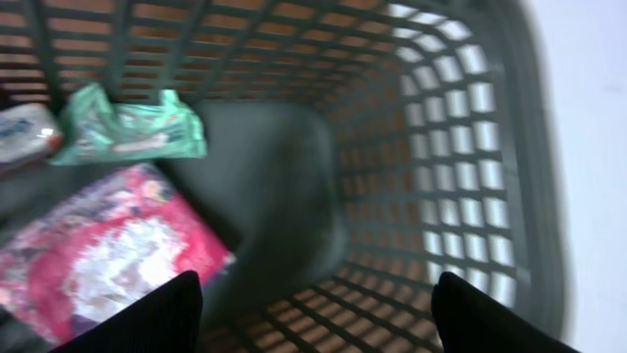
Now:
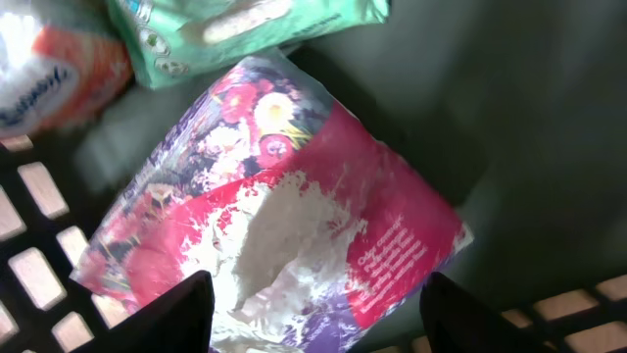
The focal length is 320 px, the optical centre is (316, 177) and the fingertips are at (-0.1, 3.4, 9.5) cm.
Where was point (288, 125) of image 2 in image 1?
[156, 195]
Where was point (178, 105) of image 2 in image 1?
[71, 176]
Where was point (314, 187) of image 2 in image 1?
[166, 224]
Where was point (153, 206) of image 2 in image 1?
[65, 227]
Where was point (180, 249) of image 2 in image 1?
[81, 251]
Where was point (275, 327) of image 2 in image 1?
[136, 291]
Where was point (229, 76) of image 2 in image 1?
[132, 169]
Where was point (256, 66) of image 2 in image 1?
[146, 167]
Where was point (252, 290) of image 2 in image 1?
[127, 270]
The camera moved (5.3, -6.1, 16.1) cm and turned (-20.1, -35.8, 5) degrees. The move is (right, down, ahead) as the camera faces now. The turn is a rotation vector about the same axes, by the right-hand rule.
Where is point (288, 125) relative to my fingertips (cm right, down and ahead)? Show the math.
Match in image 1: (156, 195)
Lens distortion: small
With the camera's turn undone = (156, 195) rotated by (20.1, 35.8, -5) degrees = (365, 85)
Disparity in x = 365 − 288 = 77 px
Pixels from centre = 365 − 316 = 49 px
Depth = (focal length × move right − pixels from centre × move ahead) / disparity = (320 × 5.3 − 49 × 16.1) / 77 = (1696 − 788.9) / 77 = 907.1 / 77 = 11.8 cm
Right of the camera = (x − centre x) × depth / focal length = (288 − 316) × 11.8 / 320 = -1.0 cm
Down from the camera = (y − centre y) × depth / focal length = (125 − 177) × 11.8 / 320 = -1.9 cm
Offset = (right, down, depth) − fingertips = (-1.0, -1.9, 11.8) − (-0.1, 3.4, 9.5) = (-0.9, -5.3, 2.3) cm
Between the fingers? no
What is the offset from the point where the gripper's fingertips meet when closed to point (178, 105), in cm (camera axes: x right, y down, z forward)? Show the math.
Match in image 1: (71, 176)
Lens distortion: small
With the camera's turn undone = (71, 176) rotated by (20.1, 35.8, -5) degrees = (299, 79)
Disparity in x = 299 − 178 = 121 px
Pixels from centre = 299 − 316 = -17 px
Depth = (focal length × move right − pixels from centre × move ahead) / disparity = (320 × 5.3 − (-17) × 16.1) / 121 = (1696 − (-273.7)) / 121 = 1969.7 / 121 = 16.3 cm
Right of the camera = (x − centre x) × depth / focal length = (178 − 316) × 16.3 / 320 = -7.0 cm
Down from the camera = (y − centre y) × depth / focal length = (105 − 177) × 16.3 / 320 = -3.7 cm
Offset = (right, down, depth) − fingertips = (-7.0, -3.7, 16.3) − (-0.1, 3.4, 9.5) = (-6.9, -7.1, 6.8) cm
Between the fingers? no
